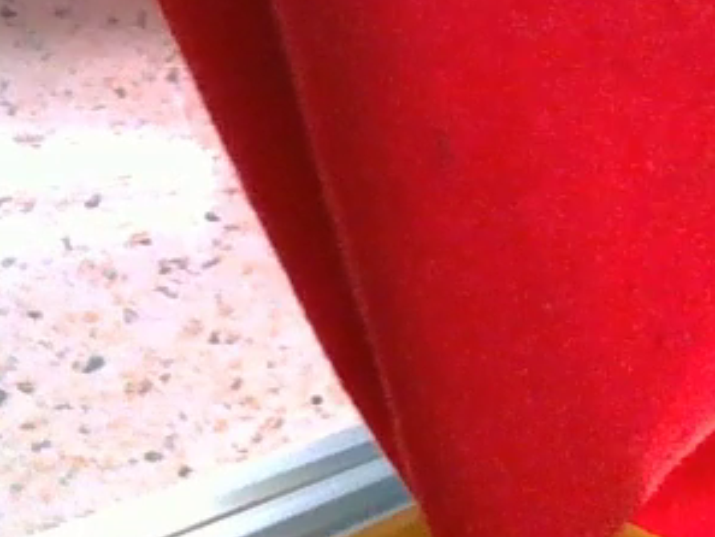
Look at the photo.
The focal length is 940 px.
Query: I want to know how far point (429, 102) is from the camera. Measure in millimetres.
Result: 90mm, roughly.
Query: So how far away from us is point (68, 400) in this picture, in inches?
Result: Close to 6.8in.
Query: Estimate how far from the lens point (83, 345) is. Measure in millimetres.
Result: Maybe 169mm.
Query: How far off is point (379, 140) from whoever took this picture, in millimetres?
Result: I'd estimate 86mm.
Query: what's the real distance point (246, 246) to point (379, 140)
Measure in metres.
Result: Around 0.100m, point to point.
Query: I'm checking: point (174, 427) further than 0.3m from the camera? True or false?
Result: false
